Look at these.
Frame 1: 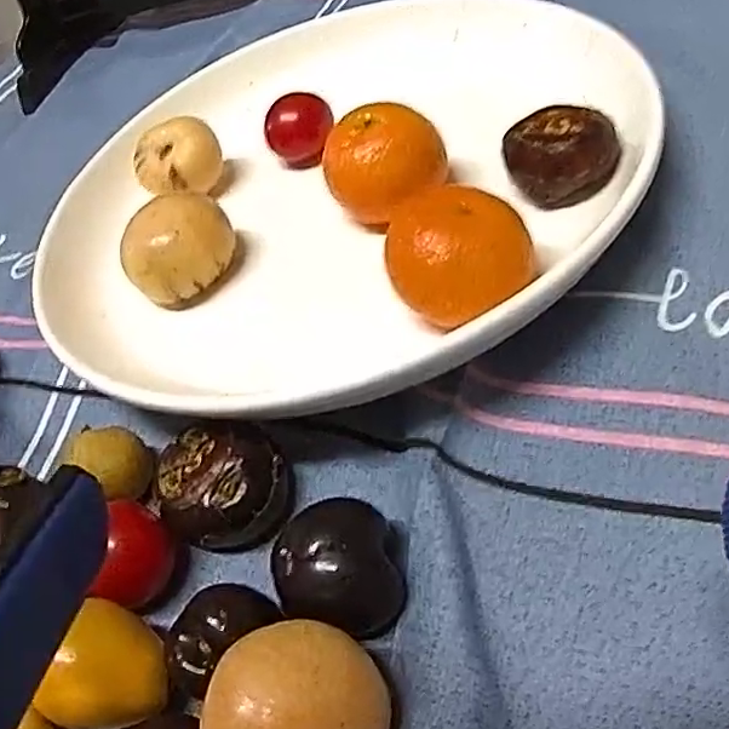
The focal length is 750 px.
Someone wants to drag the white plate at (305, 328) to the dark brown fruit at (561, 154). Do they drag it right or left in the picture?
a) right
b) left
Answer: a) right
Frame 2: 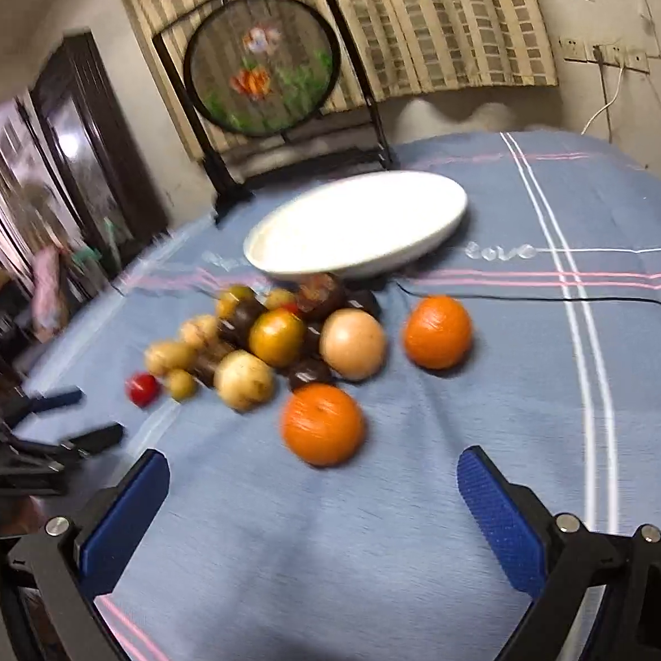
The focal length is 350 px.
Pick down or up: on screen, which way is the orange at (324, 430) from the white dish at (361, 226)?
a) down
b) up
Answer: a) down
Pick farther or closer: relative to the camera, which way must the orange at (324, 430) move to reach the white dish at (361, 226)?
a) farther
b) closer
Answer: a) farther
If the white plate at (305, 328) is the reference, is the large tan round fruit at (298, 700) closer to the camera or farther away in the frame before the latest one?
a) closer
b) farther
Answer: a) closer
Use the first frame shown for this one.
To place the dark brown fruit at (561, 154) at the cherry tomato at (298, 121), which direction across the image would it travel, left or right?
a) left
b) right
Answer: a) left
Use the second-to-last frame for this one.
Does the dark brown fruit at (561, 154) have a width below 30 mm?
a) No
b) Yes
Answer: a) No
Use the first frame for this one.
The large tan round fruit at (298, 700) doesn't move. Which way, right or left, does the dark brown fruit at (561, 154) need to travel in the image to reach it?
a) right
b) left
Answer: b) left
